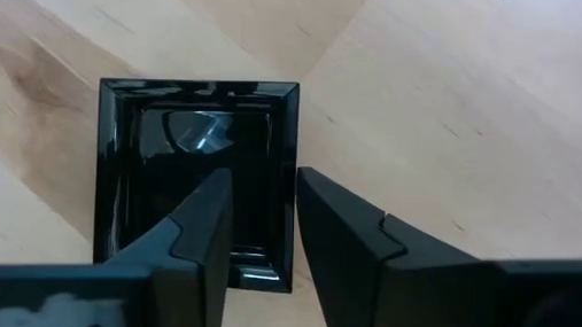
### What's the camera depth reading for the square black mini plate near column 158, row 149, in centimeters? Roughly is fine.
Roughly 12 cm from the viewpoint.

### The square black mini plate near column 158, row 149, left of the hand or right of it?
Left, judging by the image.

